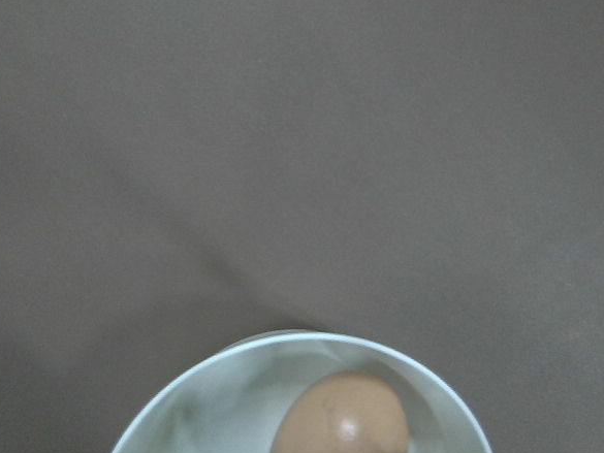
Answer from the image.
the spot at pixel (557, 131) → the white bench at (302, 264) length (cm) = no white bench in view
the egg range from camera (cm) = 14.5
